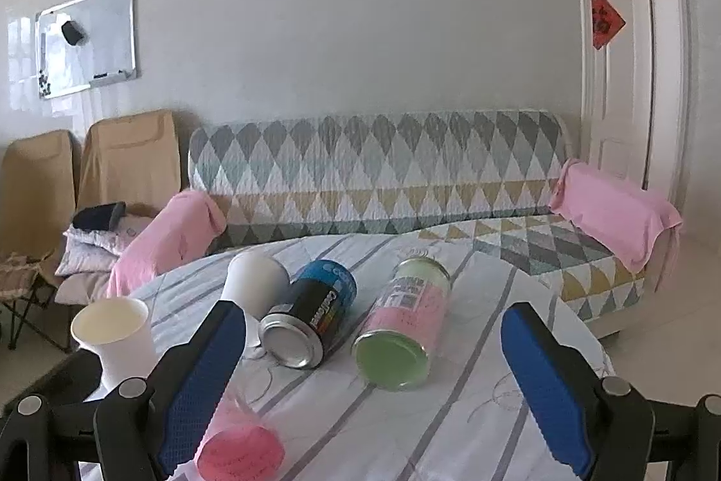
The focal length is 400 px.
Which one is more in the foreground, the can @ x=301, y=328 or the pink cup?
pink cup
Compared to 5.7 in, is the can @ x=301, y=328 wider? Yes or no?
no
